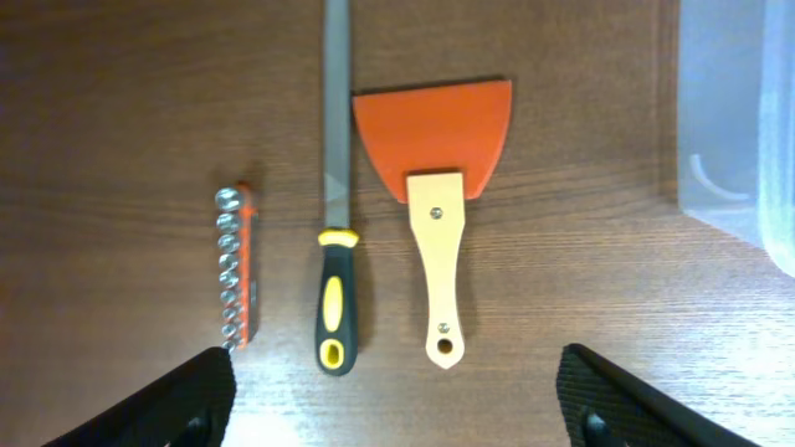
To slide the container at (735,143) away from the centre of the photo, which side of it should I push, left or right?
=> left
If you slide a sheet of paper up over the printed photo from its bottom edge, which of the orange-bladed scraper or the grey blade gets hidden first?
=> the orange-bladed scraper
If the image is revealed gradually from the bottom up, which of the grey blade or the orange-bladed scraper appears last?
=> the grey blade
